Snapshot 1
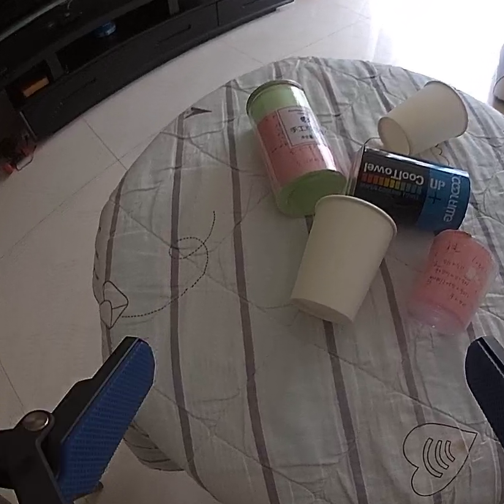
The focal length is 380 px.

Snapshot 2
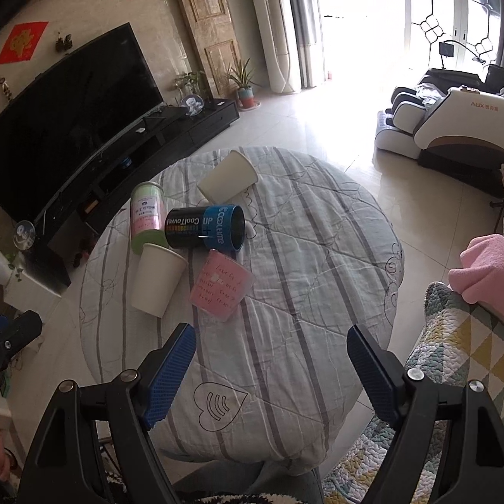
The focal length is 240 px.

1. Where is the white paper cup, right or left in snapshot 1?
right
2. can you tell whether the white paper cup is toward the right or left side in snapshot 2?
left
